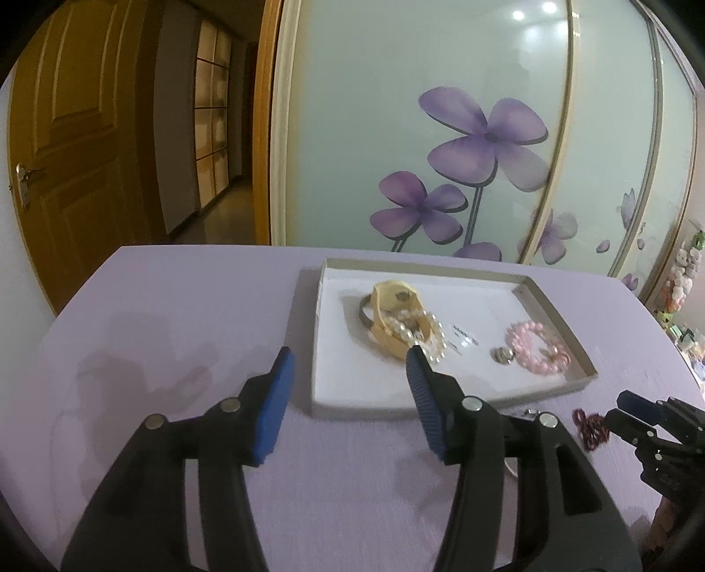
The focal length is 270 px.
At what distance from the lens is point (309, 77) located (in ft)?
1.574

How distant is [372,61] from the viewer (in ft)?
1.518

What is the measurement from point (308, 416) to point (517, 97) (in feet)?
2.778

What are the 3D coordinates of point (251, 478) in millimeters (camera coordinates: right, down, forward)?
(-66, 127, 136)

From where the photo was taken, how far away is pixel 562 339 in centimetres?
25.4

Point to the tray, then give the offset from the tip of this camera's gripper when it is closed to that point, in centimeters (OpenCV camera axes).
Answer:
(470, 304), offset (14.7, -1.3, 18.1)

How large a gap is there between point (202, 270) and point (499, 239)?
0.824 m

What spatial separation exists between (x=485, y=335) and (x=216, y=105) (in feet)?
10.344

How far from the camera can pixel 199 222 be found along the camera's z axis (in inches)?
87.52

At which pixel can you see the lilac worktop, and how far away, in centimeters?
[176, 308], 25.4 centimeters

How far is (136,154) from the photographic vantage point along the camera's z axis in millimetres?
1003

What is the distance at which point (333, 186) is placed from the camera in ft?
2.146

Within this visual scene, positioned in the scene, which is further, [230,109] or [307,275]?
[230,109]

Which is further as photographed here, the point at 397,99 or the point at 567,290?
the point at 397,99

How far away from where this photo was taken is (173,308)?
255 millimetres

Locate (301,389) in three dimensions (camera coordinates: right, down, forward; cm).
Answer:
(-4.0, 8.2, 20.2)

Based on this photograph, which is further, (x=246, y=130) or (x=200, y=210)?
(x=246, y=130)

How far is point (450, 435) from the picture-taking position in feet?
0.206

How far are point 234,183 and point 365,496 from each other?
3645mm
